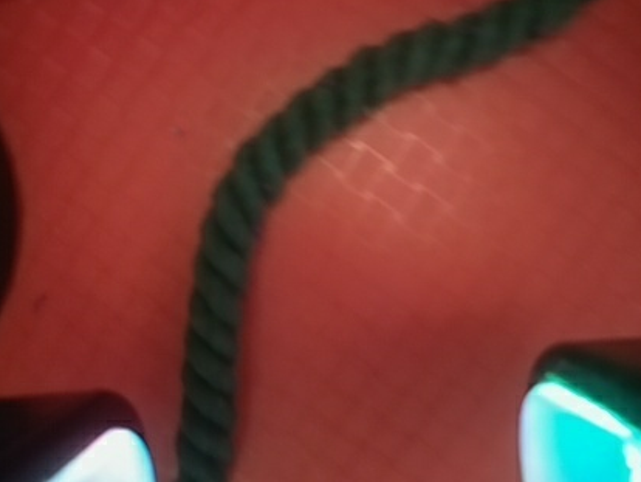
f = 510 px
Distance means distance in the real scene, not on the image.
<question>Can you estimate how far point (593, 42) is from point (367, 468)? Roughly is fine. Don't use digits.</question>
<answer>Eleven centimetres</answer>
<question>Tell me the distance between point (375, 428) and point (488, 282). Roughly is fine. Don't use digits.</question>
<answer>Four centimetres</answer>
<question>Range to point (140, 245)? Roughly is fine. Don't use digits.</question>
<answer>Twelve centimetres</answer>
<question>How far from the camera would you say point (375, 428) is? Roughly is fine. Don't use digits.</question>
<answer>Twelve centimetres</answer>
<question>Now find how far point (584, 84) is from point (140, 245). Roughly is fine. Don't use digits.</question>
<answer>Eleven centimetres</answer>
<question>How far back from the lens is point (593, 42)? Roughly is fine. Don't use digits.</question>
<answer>Eleven centimetres</answer>
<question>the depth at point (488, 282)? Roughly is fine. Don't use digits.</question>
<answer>Twelve centimetres</answer>
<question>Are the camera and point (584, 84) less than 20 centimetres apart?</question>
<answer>Yes</answer>
